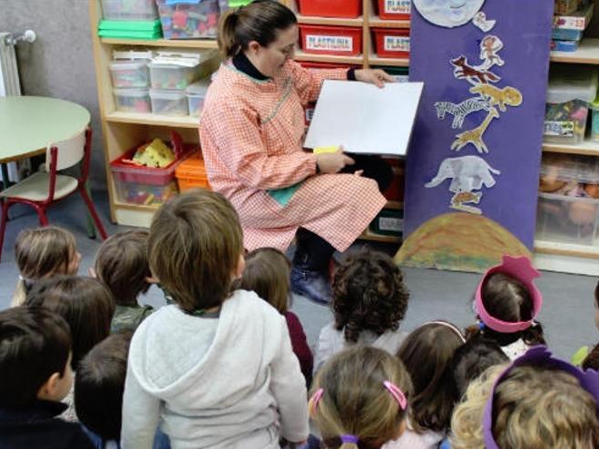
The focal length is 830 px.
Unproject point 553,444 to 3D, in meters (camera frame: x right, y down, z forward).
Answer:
(0.37, 0.32, 1.23)

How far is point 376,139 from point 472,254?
2.37 feet

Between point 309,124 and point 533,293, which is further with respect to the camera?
point 309,124

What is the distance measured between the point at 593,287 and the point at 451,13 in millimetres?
1182

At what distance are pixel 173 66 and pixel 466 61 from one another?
1.25m

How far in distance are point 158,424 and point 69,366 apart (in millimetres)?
216

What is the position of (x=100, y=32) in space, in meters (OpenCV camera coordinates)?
(-0.86, -0.83, 3.57)

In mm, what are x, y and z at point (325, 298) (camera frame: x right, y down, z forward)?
(99, 285, 3203)

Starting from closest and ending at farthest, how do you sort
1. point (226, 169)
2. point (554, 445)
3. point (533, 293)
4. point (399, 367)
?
point (554, 445)
point (399, 367)
point (533, 293)
point (226, 169)

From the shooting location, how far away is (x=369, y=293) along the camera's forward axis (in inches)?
83.0

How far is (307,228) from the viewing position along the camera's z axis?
3.07 meters

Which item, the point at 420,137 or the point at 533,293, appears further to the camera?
the point at 420,137

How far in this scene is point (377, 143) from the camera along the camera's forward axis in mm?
2918

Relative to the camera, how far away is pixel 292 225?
3069 millimetres

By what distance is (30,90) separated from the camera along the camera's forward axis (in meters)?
4.22

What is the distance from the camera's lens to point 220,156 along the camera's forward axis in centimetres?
299

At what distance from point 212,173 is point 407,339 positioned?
4.47 ft

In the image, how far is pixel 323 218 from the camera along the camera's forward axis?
305cm

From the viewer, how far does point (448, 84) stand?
10.2 ft

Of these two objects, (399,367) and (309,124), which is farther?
(309,124)

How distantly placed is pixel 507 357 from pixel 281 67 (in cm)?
156

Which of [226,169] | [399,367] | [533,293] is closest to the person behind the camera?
[399,367]

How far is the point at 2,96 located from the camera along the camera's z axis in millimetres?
4017
